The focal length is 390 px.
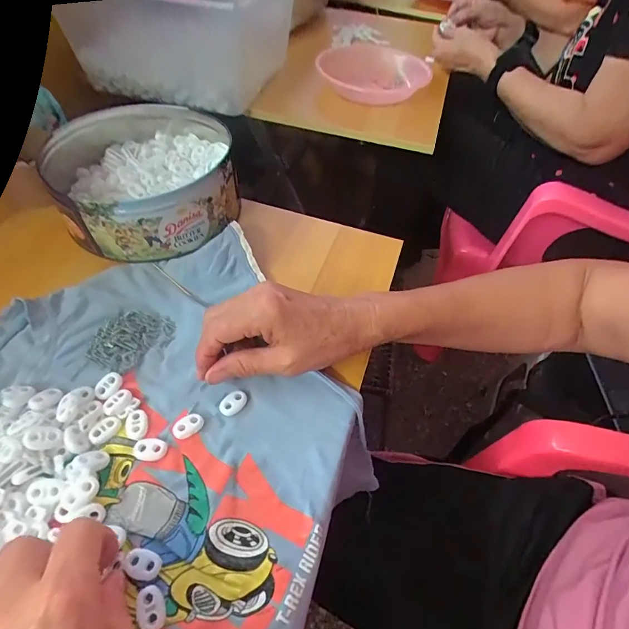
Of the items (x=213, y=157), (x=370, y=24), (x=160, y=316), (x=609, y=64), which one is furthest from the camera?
(x=370, y=24)

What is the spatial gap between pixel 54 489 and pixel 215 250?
23.9cm

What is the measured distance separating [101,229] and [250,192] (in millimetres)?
596

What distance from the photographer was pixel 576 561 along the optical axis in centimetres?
30.4

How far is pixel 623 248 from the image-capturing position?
0.646m

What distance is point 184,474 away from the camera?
0.276m

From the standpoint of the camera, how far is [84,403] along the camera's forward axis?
29.9cm

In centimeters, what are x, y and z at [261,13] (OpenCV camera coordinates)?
(-8.1, -46.2, 60.3)

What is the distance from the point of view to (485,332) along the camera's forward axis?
13.56 inches

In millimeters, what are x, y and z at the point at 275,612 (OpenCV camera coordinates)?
(-23, 174, 230)

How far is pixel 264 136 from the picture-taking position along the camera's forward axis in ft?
2.642

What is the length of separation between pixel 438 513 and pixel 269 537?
247 millimetres

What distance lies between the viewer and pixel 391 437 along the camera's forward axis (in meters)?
0.878

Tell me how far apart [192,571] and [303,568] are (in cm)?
6.8

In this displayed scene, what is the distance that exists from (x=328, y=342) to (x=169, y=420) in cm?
13.5

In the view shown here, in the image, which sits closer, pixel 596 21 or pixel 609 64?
pixel 609 64

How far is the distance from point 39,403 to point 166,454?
102mm

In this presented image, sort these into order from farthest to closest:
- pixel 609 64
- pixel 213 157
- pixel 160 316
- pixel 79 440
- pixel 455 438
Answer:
pixel 455 438 > pixel 609 64 > pixel 213 157 > pixel 160 316 > pixel 79 440

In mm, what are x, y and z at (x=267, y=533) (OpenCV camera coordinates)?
(-31, 143, 258)

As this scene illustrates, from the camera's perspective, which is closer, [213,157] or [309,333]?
[309,333]

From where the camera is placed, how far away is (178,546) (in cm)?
24.9

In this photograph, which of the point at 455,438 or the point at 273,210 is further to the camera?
the point at 455,438

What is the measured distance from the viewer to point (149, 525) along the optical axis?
25.5 cm
